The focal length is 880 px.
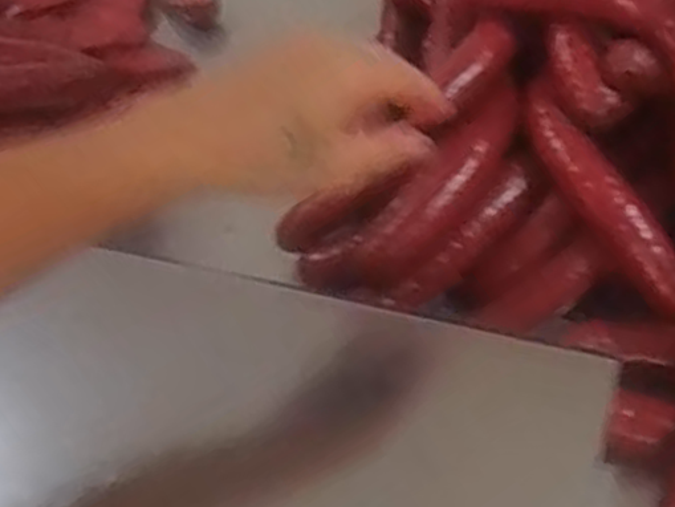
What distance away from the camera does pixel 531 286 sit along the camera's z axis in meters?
0.602

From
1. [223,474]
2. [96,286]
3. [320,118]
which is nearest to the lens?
[320,118]

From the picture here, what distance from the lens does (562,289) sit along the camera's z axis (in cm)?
59.2

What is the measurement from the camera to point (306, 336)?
0.563m

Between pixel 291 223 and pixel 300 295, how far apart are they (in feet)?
0.373

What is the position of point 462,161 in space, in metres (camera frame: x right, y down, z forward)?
(0.086, -0.064, 0.604)

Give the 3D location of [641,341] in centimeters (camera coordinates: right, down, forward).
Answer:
(20.5, 6.0, 57.2)

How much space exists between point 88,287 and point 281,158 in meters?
0.156

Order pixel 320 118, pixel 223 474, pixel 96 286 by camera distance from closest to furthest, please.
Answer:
pixel 320 118 < pixel 96 286 < pixel 223 474

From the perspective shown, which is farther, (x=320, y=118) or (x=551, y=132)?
(x=551, y=132)

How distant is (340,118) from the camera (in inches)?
16.08

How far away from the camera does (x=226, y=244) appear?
73.2 centimetres

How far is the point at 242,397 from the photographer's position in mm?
568

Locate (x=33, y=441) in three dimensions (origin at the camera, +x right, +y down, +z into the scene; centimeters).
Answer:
(-16.2, 10.4, 53.1)

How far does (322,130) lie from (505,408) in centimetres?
26.7

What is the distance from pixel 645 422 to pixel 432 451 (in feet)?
0.484

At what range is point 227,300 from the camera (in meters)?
0.543

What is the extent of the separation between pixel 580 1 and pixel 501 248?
0.590 feet

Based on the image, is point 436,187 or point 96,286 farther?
point 436,187

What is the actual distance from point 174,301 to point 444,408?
0.191 meters

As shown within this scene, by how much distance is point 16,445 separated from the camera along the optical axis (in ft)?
1.731

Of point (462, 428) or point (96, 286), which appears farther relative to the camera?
point (462, 428)

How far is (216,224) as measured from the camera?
2.364ft
